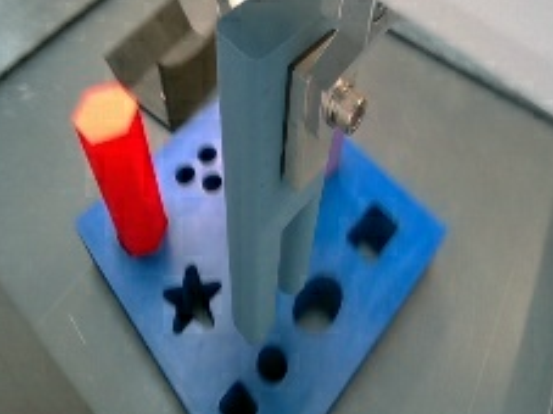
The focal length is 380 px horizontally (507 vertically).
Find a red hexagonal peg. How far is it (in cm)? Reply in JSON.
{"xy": [108, 122], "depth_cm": 23.9}
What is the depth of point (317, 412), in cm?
25.9
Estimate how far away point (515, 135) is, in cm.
43.7
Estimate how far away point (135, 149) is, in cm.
25.0
